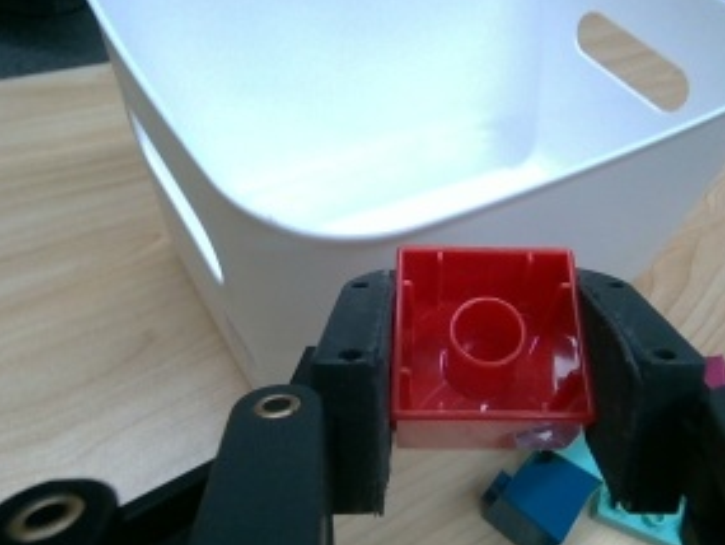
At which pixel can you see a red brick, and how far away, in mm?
(489, 347), 99 mm

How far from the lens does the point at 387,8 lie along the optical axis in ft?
0.986

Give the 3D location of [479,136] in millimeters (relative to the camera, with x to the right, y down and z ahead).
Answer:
(84, -97, 388)

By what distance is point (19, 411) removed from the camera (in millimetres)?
252

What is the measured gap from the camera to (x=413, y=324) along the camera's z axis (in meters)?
0.100

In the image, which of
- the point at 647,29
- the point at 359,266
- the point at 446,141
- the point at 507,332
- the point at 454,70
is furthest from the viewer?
the point at 446,141

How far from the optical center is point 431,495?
0.780 feet

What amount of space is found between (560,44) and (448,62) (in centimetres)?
7.0

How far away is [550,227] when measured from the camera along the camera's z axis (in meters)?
0.175

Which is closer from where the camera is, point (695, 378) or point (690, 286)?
point (695, 378)

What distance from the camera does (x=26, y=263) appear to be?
30.2cm

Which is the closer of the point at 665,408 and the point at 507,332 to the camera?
the point at 665,408

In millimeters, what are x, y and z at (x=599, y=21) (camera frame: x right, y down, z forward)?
(246, -261, 553)

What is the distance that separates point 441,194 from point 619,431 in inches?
11.41

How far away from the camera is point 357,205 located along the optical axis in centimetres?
34.1

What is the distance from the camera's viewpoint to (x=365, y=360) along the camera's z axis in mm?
74

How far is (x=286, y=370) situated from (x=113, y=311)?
135 mm
